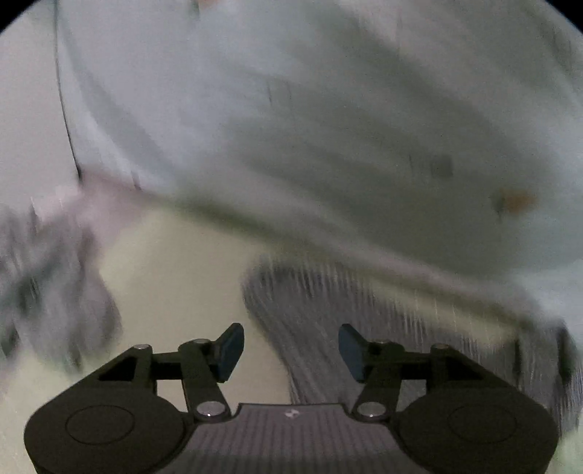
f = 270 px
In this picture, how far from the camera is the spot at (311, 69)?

~24.6 cm.

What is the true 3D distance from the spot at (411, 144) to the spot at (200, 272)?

~32.6 cm.

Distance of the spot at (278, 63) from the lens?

~25.0 cm.

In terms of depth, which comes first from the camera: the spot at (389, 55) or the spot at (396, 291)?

The spot at (389, 55).

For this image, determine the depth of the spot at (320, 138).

~30.6 cm.

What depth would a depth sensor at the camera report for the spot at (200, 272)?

~37.1 cm.

